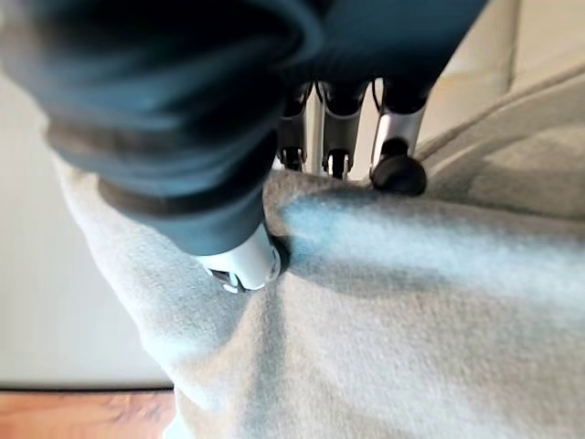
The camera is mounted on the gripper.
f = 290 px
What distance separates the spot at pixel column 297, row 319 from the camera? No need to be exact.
That's 13 centimetres.
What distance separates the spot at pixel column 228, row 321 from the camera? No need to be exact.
That's 13 centimetres.
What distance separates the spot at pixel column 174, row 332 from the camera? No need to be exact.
That's 12 centimetres.
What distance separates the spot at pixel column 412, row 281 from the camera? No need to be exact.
That's 12 centimetres.
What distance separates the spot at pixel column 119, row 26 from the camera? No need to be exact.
That's 4 centimetres.
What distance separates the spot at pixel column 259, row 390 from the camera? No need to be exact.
That's 13 centimetres.
